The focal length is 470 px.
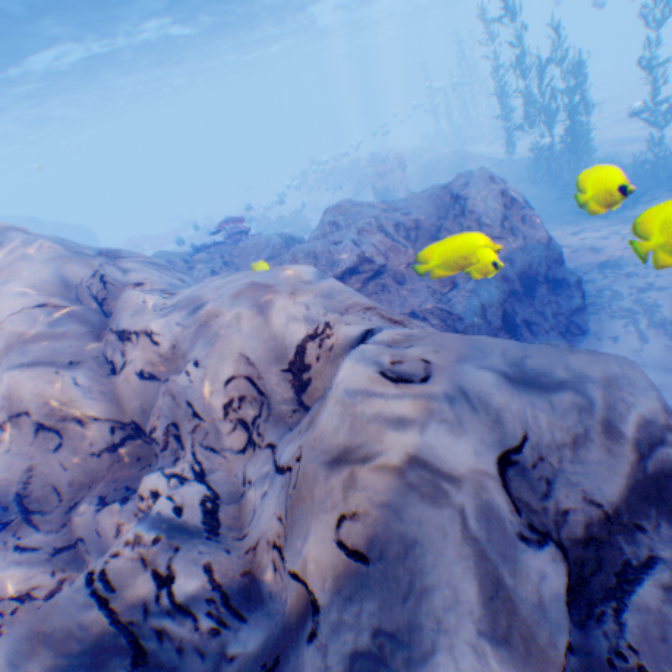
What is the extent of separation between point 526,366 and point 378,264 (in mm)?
5508

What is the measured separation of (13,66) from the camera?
2310cm

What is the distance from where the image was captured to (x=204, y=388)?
3.84 m

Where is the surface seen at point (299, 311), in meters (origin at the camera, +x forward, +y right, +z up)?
(3.88, -0.31, 0.22)

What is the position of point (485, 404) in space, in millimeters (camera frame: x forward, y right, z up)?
(2685, 828, -372)

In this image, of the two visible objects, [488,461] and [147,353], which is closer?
[488,461]

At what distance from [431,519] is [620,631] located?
1.09 m

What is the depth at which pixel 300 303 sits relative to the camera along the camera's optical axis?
13.0 feet

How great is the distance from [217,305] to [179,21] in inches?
1117

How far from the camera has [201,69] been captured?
1653 inches

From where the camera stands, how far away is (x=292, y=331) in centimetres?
384

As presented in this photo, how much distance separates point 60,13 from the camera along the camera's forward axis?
1854cm

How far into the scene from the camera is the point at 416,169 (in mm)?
24105

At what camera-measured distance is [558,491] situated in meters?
2.63

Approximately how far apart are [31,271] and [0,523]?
282cm

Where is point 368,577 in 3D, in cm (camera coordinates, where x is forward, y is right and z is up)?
(225, 14, -110)

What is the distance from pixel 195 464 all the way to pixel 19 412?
2.13m

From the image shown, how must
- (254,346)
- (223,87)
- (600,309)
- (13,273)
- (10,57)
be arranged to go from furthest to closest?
1. (223,87)
2. (10,57)
3. (600,309)
4. (13,273)
5. (254,346)

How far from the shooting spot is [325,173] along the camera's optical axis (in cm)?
3445

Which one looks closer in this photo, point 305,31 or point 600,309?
point 600,309

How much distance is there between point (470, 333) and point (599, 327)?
281 centimetres

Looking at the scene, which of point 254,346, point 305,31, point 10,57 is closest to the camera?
point 254,346

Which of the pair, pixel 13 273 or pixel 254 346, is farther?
pixel 13 273
